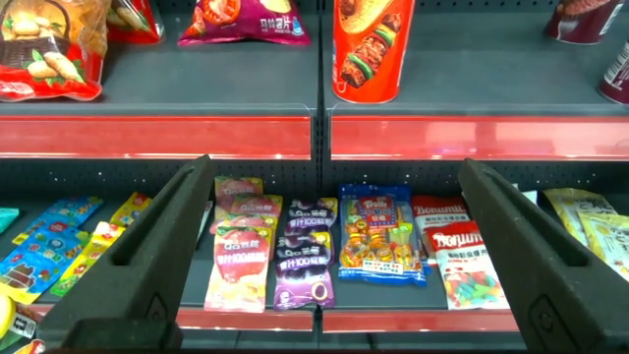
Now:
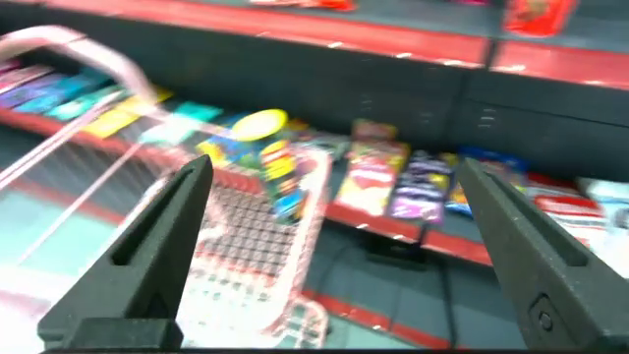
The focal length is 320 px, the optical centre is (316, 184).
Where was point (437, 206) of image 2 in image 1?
[326, 278]
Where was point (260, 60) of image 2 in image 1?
hidden
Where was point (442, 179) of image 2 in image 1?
[326, 237]
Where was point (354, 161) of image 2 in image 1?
[219, 242]
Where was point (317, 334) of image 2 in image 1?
out of view
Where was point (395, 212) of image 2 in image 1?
[279, 302]
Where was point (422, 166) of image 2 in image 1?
[301, 224]
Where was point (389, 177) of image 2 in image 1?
[262, 256]
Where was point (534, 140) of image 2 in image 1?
[410, 163]
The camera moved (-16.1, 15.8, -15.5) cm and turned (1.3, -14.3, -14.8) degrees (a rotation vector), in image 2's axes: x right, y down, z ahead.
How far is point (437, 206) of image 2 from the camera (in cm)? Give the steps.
Match in image 1: (326, 278)
Lens distortion: small
With the camera's turn undone = (326, 278) rotated by (-1.3, 14.3, 14.8) degrees = (381, 299)
Shift in y = 299 - 206 = 93 px
Pixels from centre = 299 - 184 = 115 px
Depth = (focal length * move down - pixels from centre * move ahead) / shift = (320 * 15.8 - 115 * (-15.5)) / 93 = (5056 - (-1782.5)) / 93 = 6838.5 / 93 = 73.5 cm
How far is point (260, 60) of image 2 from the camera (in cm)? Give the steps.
Match in image 1: hidden, so can't triangulate
Estimated depth: about 90.9 cm
